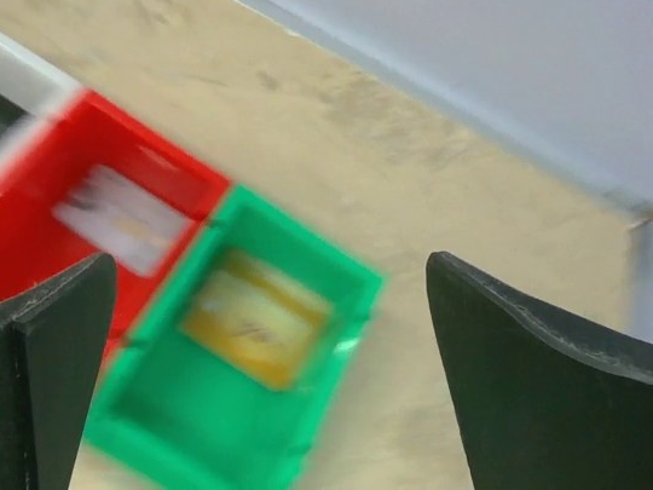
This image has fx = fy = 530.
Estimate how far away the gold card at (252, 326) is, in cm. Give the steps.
Physical span ≈ 7.6 cm
Edges: (231, 362), (285, 275)
Span in the image = sqrt((285 - 231)^2 + (362 - 275)^2) = 102 px
Depth = focal length * physical span / span in the image = 530 * 7.6 / 102 = 39.5 cm
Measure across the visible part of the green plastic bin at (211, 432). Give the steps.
Physical span ≈ 12.0 cm
Edges: (150, 303), (323, 412)
Span in the image = sqrt((323 - 150)^2 + (412 - 303)^2) = 204 px
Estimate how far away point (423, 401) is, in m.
0.40
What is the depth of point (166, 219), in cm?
40.0
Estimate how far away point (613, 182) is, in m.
0.56
